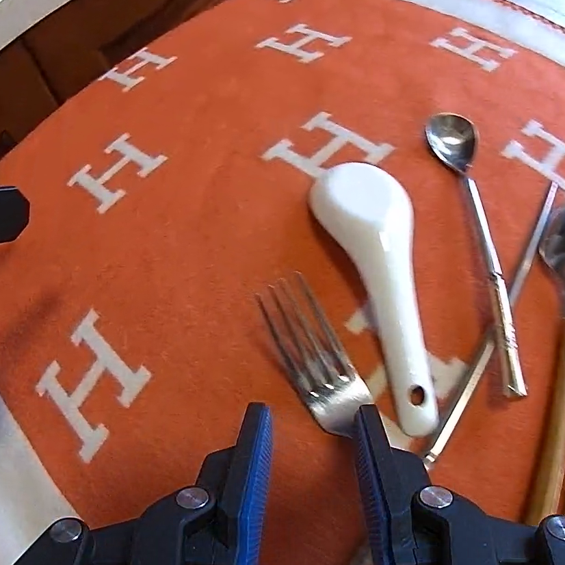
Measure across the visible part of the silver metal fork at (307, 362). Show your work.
Actual size ≈ 2.3 cm
Endpoints: (287, 375), (341, 343)
Size in the image = √((341 − 287)² + (375 − 343)²) = 63 px
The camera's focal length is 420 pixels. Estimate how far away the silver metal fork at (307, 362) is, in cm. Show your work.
Depth = focal length × actual size ÷ size in the image = 420 × 2.3 ÷ 63 = 15.3 cm
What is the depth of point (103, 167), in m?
0.205
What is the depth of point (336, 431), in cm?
14.0
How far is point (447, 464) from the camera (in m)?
0.133
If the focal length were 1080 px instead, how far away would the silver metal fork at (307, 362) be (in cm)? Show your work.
Depth = focal length × actual size ÷ size in the image = 1080 × 2.3 ÷ 63 = 39.4 cm
